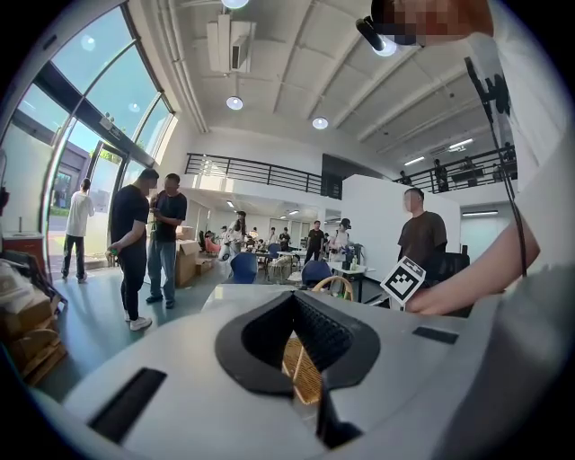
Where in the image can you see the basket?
[301, 372]

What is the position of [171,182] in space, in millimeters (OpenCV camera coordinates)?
(-1446, -551, 1309)

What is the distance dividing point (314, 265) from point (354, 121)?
6.363m

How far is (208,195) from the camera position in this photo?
506.8 centimetres

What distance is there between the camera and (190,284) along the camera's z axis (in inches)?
86.09

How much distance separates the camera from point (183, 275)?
215.0cm

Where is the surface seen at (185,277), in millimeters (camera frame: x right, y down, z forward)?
(-2045, 976, 2211)

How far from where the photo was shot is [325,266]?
1918 mm

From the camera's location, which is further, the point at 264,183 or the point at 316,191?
the point at 316,191

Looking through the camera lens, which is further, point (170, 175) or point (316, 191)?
point (316, 191)

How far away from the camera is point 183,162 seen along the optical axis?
3.734m

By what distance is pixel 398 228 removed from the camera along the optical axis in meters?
2.960

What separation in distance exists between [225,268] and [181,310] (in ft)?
7.737

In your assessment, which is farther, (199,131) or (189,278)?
(199,131)

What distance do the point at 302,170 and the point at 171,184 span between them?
4.638m

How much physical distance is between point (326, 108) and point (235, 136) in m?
3.780

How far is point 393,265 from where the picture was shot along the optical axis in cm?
297.8

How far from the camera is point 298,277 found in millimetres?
2124
